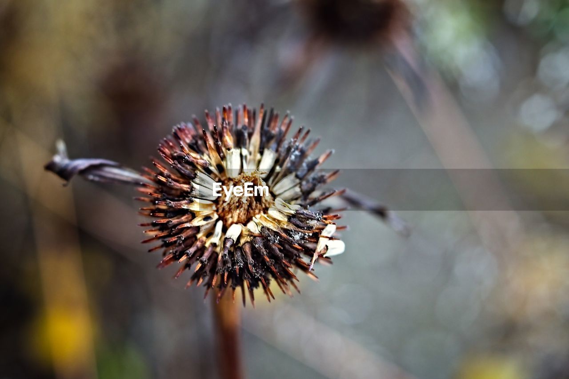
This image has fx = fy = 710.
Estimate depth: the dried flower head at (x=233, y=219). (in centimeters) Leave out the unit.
11.0

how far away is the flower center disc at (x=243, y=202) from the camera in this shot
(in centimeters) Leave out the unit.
11.0

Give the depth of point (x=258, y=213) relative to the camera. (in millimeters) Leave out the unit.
111

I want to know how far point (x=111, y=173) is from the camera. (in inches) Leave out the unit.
4.9

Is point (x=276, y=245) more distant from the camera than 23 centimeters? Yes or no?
No

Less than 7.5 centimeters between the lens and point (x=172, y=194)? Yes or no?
No

